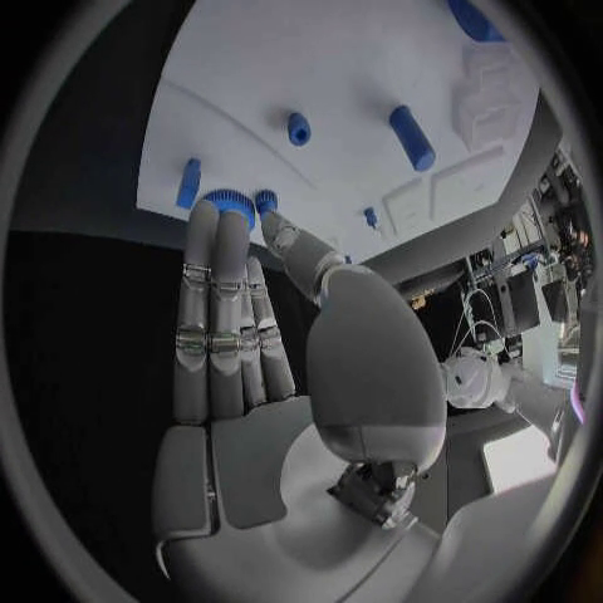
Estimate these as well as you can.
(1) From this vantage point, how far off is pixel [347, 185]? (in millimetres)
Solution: 154 millimetres
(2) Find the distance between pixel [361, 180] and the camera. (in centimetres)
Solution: 14.8 centimetres
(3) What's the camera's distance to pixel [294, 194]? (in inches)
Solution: 6.1 inches
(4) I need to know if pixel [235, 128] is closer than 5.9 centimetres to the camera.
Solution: no
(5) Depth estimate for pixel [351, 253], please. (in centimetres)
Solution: 31.1 centimetres
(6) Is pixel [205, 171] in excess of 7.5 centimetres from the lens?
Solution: yes
